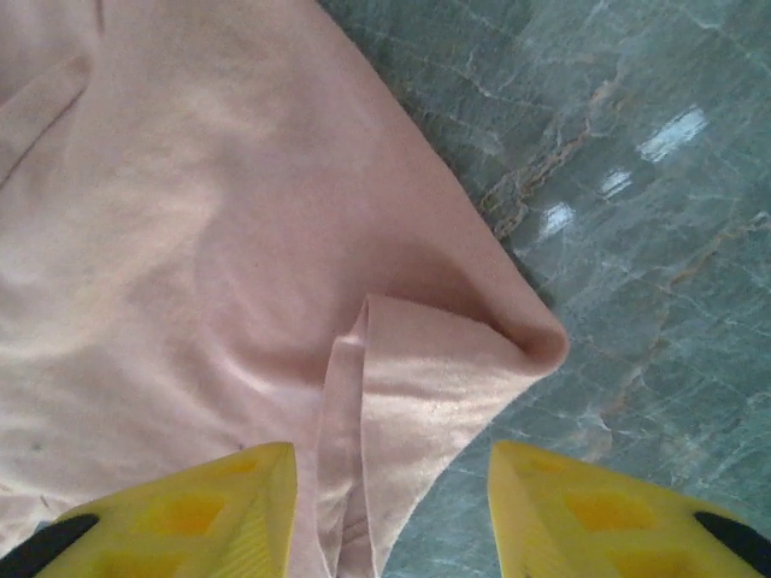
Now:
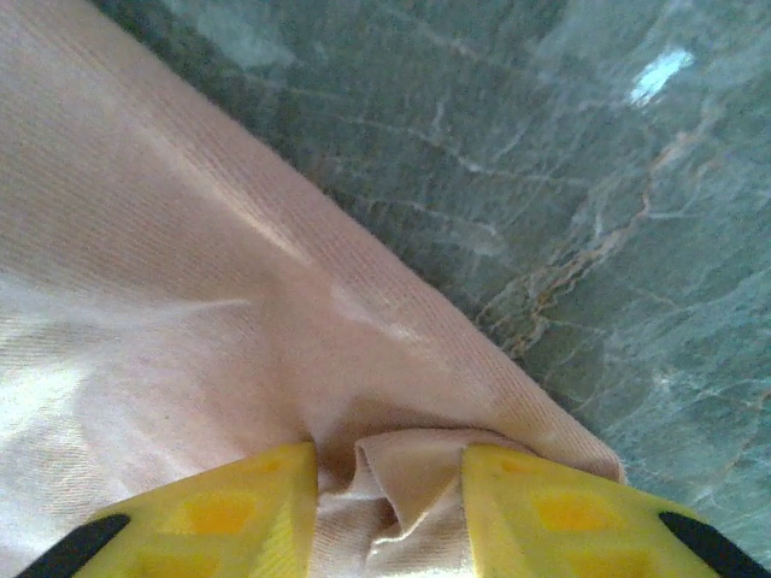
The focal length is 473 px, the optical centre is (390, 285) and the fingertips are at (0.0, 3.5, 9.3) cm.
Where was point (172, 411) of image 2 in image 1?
[261, 260]
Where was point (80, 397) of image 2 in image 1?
[203, 241]
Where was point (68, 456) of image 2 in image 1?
[182, 294]
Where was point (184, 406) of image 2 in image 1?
[270, 256]
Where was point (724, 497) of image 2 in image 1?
[650, 378]
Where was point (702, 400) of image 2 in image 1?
[630, 282]
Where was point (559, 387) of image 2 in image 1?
[533, 263]
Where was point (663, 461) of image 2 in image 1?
[605, 339]
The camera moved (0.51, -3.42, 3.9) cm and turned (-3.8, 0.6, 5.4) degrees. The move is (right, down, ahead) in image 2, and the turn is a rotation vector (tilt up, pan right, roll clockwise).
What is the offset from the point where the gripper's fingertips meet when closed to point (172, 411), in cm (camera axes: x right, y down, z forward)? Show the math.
In image 1: (261, 260)
Lens distortion: small
With the camera's turn undone = (261, 260) rotated by (3.8, -0.6, -5.4) degrees = (252, 241)
Disparity in y = 241 - 411 = -170 px
Pixels from centre = 241 - 285 = -44 px
Depth = (focal length · move down - pixels from centre · move ahead) / disparity = (473 · (-3.42) - (-44) · 3.9) / (-170) = (-1617.66 - (-171.6)) / (-170) = -1446.06 / (-170) = 8.5 cm
Right of the camera = (x - centre x) · depth / focal length = (172 - 390) · 8.5 / 473 = -3.9 cm
Down from the camera = (y - centre y) · depth / focal length = (411 - 285) · 8.5 / 473 = 2.3 cm
Offset = (right, down, depth) - fingertips = (-3.9, 2.3, 8.5) - (0.0, 3.5, 9.3) = (-3.9, -1.2, -0.8) cm
If I closed now, would that point be between the fingertips? maybe
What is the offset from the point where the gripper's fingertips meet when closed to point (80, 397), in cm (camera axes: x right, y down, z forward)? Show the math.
In image 1: (203, 241)
Lens distortion: small
With the camera's turn undone = (203, 241) rotated by (3.8, -0.6, -5.4) degrees = (191, 227)
Disparity in y = 227 - 397 = -170 px
Pixels from centre = 227 - 285 = -58 px
Depth = (focal length · move down - pixels from centre · move ahead) / disparity = (473 · (-3.42) - (-58) · 3.9) / (-170) = (-1617.66 - (-226.2)) / (-170) = -1391.46 / (-170) = 8.2 cm
Right of the camera = (x - centre x) · depth / focal length = (80 - 390) · 8.2 / 473 = -5.4 cm
Down from the camera = (y - centre y) · depth / focal length = (397 - 285) · 8.2 / 473 = 1.9 cm
Offset = (right, down, depth) - fingertips = (-5.4, 1.9, 8.2) - (0.0, 3.5, 9.3) = (-5.4, -1.6, -1.1) cm
If I closed now, would that point be between the fingertips? no
